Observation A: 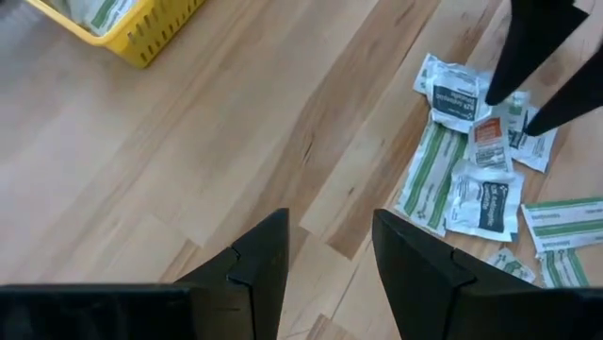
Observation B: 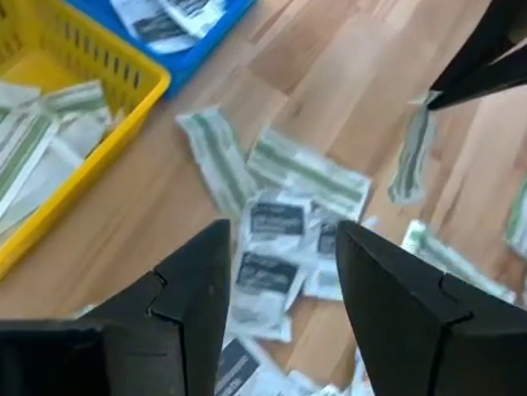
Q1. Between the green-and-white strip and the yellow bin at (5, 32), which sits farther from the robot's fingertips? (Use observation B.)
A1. the yellow bin

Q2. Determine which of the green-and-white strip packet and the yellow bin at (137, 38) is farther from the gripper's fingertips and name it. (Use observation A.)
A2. the green-and-white strip packet

